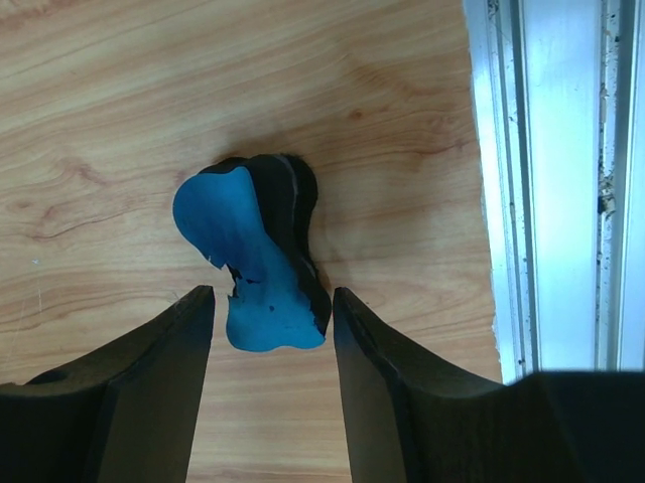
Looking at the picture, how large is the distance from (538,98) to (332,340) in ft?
0.378

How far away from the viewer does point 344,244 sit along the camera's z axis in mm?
159

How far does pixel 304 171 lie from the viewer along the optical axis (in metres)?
0.143

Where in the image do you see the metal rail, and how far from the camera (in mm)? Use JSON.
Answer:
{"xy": [563, 181], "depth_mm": 154}

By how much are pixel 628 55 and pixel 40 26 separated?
0.182 meters

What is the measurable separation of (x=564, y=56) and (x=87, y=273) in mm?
195

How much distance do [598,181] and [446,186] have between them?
0.176 feet

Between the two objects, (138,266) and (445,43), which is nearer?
(445,43)

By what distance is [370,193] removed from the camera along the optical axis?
148 mm

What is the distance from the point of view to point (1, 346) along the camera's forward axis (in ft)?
0.707

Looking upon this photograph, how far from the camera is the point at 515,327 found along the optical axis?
180 mm

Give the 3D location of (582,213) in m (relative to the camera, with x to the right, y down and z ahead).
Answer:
(0.091, -0.010, 0.159)

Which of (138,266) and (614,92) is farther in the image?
(138,266)

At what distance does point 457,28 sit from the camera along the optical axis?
12.2 cm

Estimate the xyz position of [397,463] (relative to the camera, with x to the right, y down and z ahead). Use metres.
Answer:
(0.011, 0.033, 0.065)

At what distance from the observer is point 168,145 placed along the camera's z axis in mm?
148

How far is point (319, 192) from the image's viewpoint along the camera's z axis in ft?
0.493

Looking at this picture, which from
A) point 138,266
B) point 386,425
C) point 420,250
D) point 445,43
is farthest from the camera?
point 138,266
